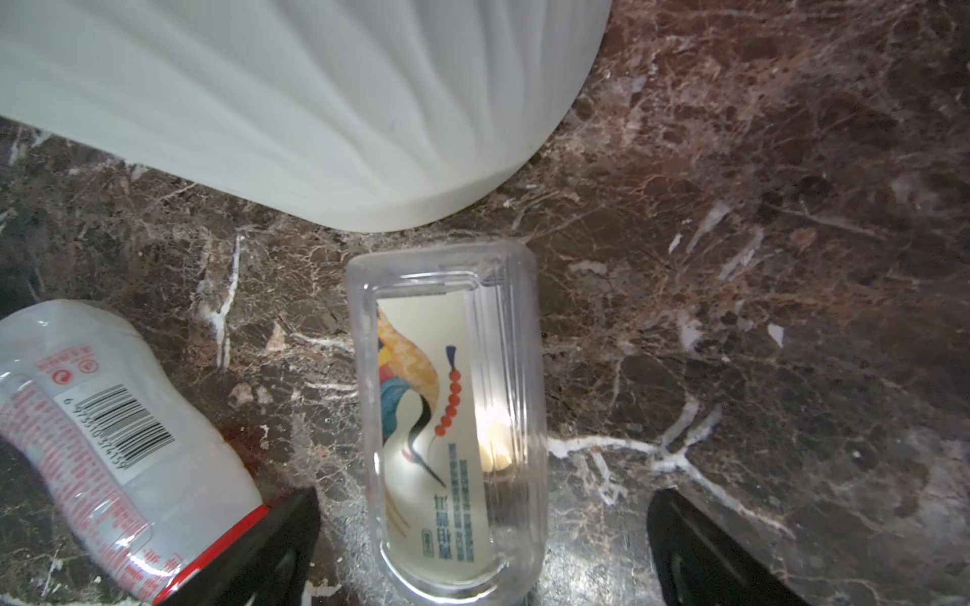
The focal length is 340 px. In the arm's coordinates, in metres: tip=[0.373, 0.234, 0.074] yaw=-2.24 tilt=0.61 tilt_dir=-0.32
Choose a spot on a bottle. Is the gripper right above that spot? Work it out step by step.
Bottle: pixel (149, 483)
Spot straight below the gripper: (482, 505)
Error right in the picture ~ -0.141 m
Error up in the picture ~ -0.011 m, ignoring height (the point only appears above the landing spot because of the viewpoint)
Picture right, in the arm's axes = (cos(yaw), sin(yaw)) = (cos(-2.24), sin(-2.24)) = (-0.620, -0.784)
Picture up, in the arm's axes = (-sin(yaw), cos(yaw)) = (0.784, -0.620)
Move = error right * picture right + error up * picture up = -0.141 * (-0.620, -0.784) + (-0.011) * (0.784, -0.620) = (0.079, 0.117) m
Goal = tip + move = (0.373, 0.234) + (0.079, 0.117) = (0.452, 0.351) m
Length of the move = sqrt(0.079**2 + 0.117**2) = 0.141 m
Lined up (within 0.02 m)? 0.141 >= 0.02, so no
